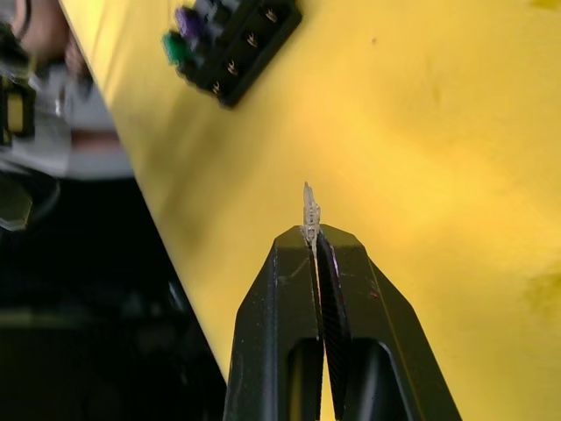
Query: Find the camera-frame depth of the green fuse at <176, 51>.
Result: Maybe 0.182 m.
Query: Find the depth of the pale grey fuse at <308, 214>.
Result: Maybe 0.101 m.
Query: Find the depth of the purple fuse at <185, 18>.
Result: Maybe 0.174 m.
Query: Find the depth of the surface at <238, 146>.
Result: Maybe 0.207 m.
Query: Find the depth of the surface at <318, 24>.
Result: Maybe 0.163 m.
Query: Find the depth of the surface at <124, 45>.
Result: Maybe 0.334 m.
